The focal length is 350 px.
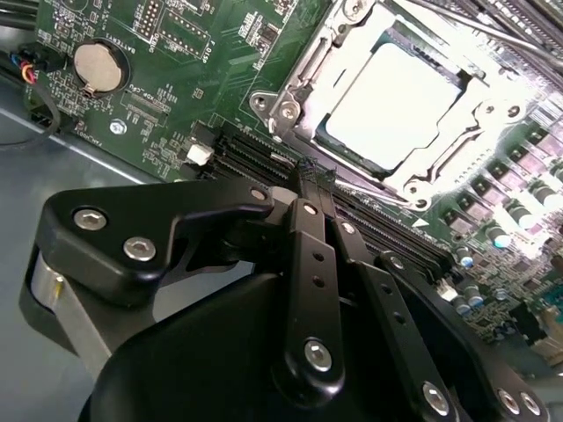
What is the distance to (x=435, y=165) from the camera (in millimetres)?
160

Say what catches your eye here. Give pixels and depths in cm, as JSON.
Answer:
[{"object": "cover", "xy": [479, 114], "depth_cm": 14.4}, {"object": "cpu", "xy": [396, 98], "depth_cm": 14.1}, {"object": "board", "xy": [176, 79], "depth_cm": 15.2}]

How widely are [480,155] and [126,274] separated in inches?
6.26

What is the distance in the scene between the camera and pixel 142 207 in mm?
83

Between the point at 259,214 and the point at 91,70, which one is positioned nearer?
the point at 259,214

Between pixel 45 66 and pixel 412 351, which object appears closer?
pixel 412 351

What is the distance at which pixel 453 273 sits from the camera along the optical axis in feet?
0.597

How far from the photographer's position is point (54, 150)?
15.9cm

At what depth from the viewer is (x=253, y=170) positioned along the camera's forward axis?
17.1 centimetres

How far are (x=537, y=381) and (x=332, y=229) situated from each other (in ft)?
0.530

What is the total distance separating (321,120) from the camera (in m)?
0.148

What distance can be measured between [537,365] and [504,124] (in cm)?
14.3

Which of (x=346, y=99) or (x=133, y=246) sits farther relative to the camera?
(x=346, y=99)

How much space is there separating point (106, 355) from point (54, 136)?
0.140 meters

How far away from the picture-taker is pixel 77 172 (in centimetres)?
15.8

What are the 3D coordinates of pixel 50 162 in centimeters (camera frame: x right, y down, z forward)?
(-10.2, -2.1, 15.3)

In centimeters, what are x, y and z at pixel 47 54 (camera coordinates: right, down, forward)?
(-9.7, -6.4, 14.4)

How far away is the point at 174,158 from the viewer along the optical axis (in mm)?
173
